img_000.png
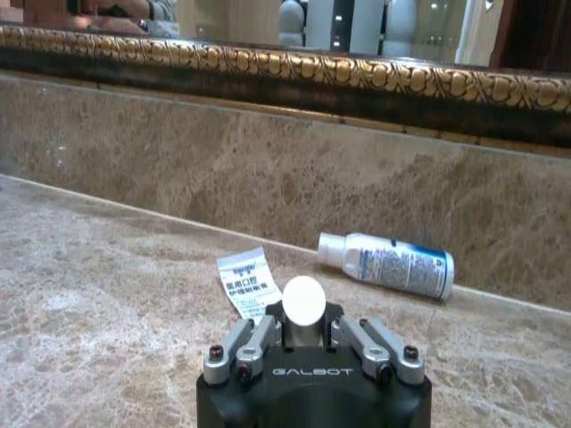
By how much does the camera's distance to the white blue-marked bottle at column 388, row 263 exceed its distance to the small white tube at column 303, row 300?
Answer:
11.1 cm
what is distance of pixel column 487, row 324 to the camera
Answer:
28.1 cm
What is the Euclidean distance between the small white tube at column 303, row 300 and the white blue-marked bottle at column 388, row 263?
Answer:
14.7 cm
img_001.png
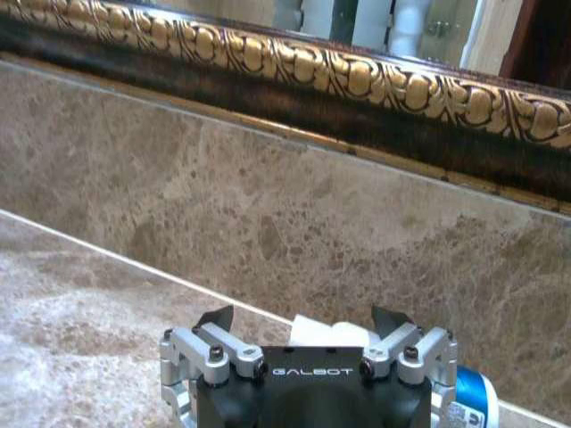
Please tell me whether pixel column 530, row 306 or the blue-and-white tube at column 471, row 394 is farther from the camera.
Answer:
pixel column 530, row 306
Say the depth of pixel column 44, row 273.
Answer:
25.9 cm
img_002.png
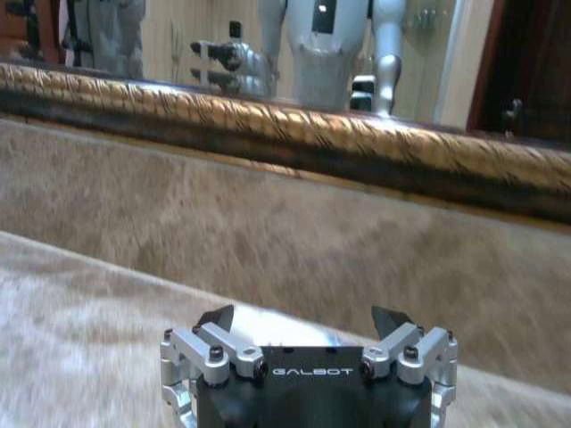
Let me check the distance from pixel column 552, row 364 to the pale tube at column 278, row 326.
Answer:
27.4 cm
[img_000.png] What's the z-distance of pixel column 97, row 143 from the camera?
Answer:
43.1 cm
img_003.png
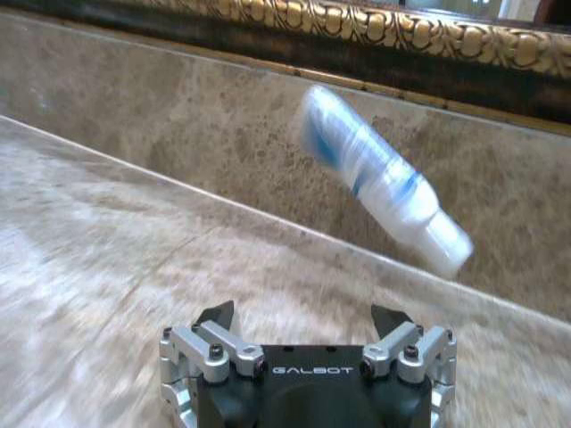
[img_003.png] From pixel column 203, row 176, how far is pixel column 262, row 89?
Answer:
11.8 cm
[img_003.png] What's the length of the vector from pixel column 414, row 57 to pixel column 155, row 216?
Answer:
28.2 cm
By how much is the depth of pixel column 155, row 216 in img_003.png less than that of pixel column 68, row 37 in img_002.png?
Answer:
94.0 cm
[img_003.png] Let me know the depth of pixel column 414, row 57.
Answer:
25.7 cm
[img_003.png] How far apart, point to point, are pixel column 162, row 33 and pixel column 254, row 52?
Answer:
12.3 cm
